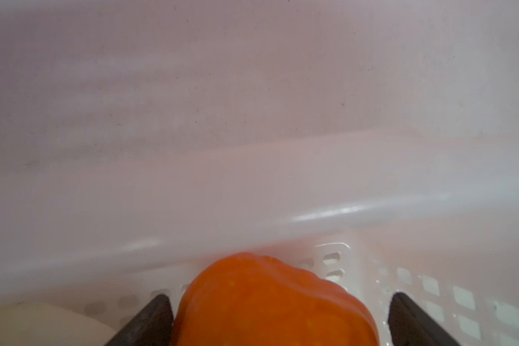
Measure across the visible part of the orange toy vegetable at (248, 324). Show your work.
True size ≈ 6.4 cm
Edges: (174, 324), (374, 324)
Size in the image = 374 - 174 = 200 px
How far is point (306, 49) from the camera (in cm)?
15.5
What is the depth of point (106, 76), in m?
0.138
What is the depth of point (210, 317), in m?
0.074
